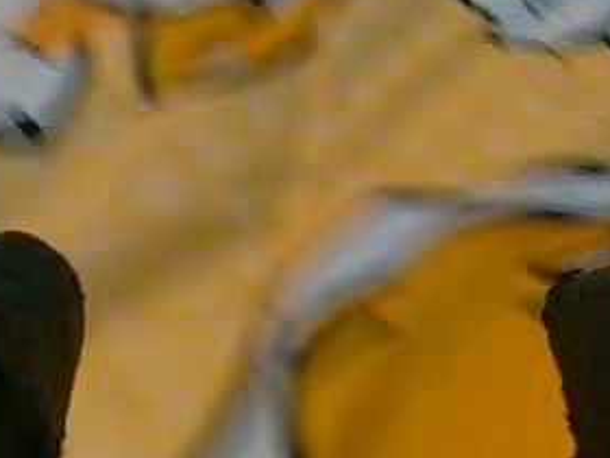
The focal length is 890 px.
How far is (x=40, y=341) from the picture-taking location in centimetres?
8.6

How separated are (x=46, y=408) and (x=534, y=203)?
23.6cm

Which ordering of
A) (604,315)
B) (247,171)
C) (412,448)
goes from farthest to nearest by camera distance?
1. (247,171)
2. (412,448)
3. (604,315)

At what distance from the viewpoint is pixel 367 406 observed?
0.805 feet

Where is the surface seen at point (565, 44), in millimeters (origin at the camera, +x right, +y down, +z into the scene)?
(106, -75, 370)

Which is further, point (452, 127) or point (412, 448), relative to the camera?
point (452, 127)

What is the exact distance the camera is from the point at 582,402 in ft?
0.323

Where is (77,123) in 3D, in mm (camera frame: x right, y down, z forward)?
(-82, -38, 314)

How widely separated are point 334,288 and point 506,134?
99 millimetres

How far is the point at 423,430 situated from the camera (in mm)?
239

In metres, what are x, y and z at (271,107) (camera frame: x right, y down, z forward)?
(-0.013, -0.044, 0.325)

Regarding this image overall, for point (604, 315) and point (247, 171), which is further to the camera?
point (247, 171)

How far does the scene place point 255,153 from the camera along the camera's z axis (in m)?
0.311

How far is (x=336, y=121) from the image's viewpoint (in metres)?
0.328

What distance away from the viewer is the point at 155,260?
279mm

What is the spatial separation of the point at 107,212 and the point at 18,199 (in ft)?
0.105

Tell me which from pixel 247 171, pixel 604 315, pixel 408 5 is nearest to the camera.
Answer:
pixel 604 315

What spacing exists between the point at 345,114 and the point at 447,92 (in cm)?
4.4

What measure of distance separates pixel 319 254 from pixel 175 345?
5.5 centimetres

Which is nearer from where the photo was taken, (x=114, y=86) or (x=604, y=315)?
(x=604, y=315)

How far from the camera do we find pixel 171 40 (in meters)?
0.346

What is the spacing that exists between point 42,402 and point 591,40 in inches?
13.23

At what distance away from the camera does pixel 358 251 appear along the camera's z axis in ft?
0.931
